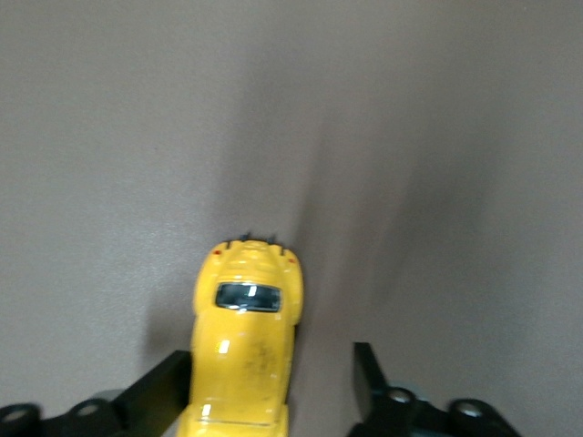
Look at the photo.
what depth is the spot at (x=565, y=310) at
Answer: 184 millimeters
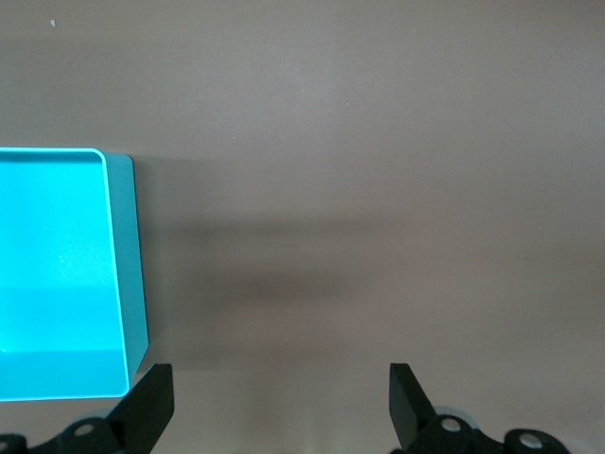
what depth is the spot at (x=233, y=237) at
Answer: 548 millimeters
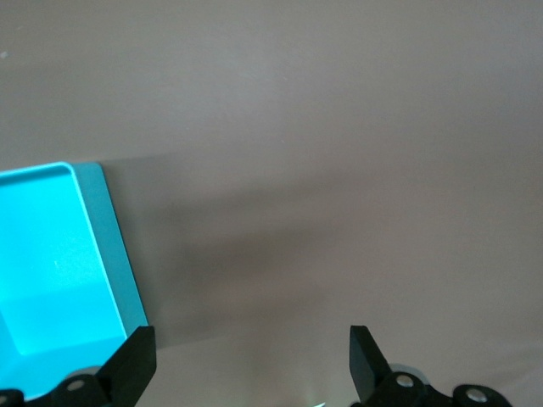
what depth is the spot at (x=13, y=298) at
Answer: 540 millimeters
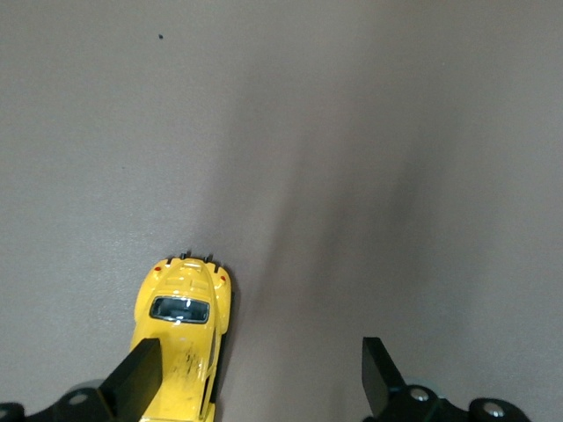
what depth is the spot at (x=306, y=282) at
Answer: 197 millimeters
